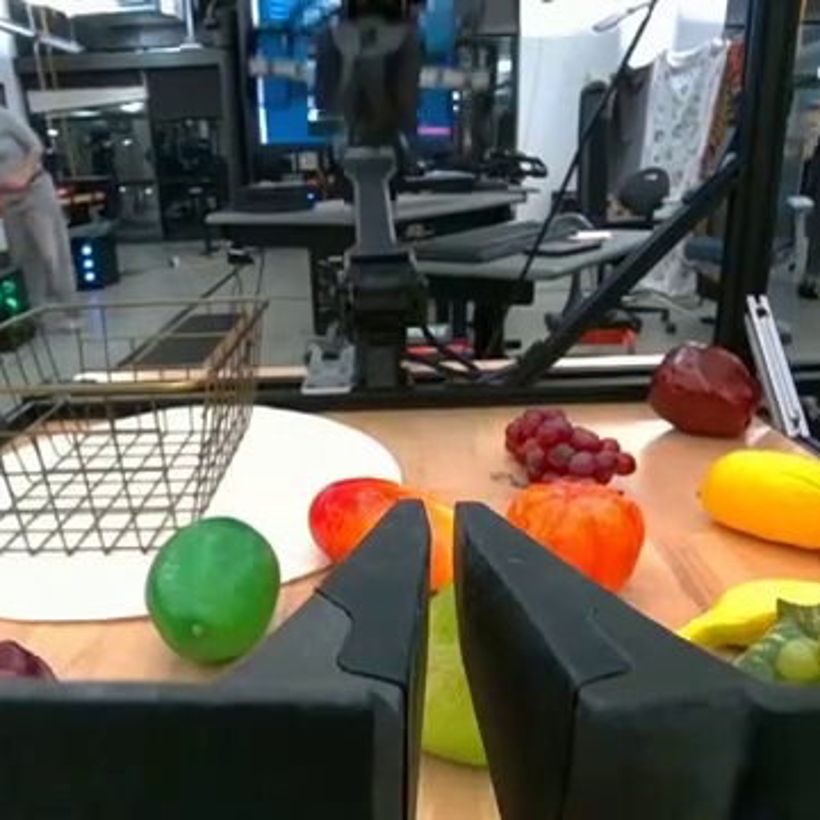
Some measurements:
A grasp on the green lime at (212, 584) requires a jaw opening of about 2.6 inches.
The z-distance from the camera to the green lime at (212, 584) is 14.0 inches.
